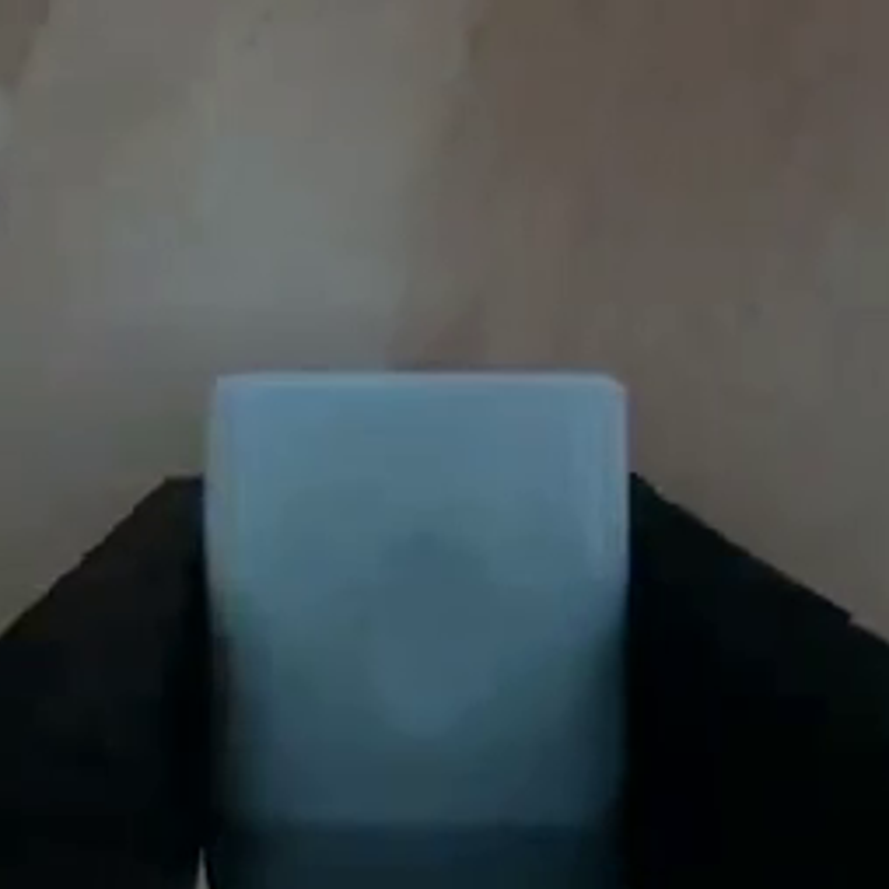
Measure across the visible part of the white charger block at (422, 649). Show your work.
True span ≈ 2.9 cm
Edge pixels: (218, 649), (621, 649)
Span in the image = 621 - 218 = 403 px
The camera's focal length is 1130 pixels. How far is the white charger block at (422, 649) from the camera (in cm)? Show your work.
Distance = focal length · true span / span in the image = 1130 · 2.9 / 403 = 8.1 cm
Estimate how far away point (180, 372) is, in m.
0.108
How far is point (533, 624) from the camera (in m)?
0.080
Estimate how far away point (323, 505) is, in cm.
8.2
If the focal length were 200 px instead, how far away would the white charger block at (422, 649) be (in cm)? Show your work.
Distance = focal length · true span / span in the image = 200 · 2.9 / 403 = 1.4 cm
